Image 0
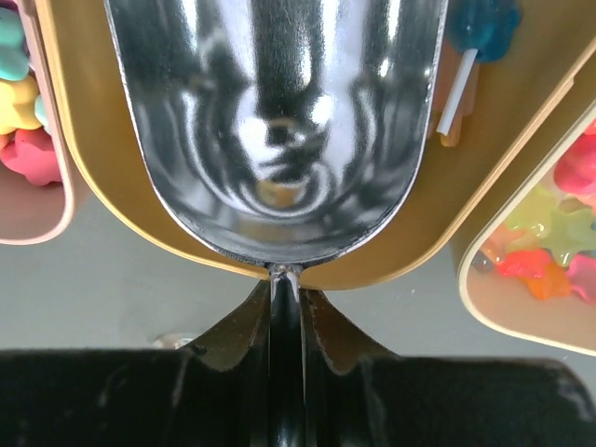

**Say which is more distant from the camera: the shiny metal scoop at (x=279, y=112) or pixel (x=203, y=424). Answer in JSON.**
{"value": "shiny metal scoop at (x=279, y=112)"}

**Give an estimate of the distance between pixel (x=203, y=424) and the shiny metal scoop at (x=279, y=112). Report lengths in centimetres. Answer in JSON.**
{"value_cm": 8.6}

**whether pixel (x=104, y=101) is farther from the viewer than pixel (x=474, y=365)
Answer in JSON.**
{"value": true}

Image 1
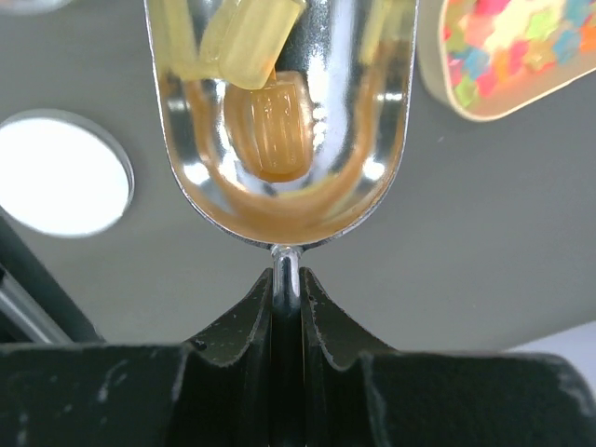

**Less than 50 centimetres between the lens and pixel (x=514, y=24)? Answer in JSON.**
{"value": true}

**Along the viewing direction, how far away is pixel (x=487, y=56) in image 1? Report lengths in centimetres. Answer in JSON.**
{"value_cm": 24.0}

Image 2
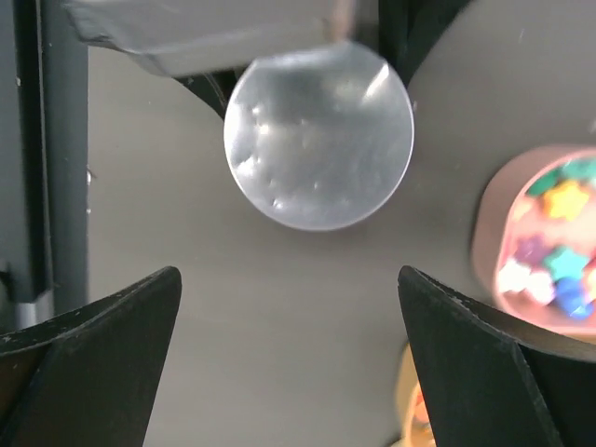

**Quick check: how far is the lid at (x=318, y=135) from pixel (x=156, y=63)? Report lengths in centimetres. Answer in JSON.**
{"value_cm": 9.8}

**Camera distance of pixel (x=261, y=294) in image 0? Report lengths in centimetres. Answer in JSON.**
{"value_cm": 11.3}

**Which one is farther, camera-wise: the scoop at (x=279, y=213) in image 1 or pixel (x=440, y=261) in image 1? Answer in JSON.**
{"value": "pixel (x=440, y=261) in image 1"}

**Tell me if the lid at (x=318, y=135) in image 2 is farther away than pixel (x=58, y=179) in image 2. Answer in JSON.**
{"value": false}

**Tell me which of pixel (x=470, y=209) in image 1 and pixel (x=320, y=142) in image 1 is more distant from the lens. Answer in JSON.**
{"value": "pixel (x=470, y=209) in image 1"}

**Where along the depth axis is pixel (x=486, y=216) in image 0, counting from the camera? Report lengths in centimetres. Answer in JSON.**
{"value_cm": 9.3}

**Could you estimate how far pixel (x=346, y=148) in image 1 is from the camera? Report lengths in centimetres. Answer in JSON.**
{"value_cm": 9.5}

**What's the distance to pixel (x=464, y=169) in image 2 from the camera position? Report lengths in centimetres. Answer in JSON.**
{"value_cm": 22.2}

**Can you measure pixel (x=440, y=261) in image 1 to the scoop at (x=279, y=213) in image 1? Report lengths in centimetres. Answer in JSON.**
{"value_cm": 30.6}

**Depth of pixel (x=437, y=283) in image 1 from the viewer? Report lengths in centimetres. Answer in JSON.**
{"value_cm": 38.4}

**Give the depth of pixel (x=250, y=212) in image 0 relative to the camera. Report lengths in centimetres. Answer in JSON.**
{"value_cm": 11.7}

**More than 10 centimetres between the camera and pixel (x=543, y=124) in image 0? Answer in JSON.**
{"value": false}

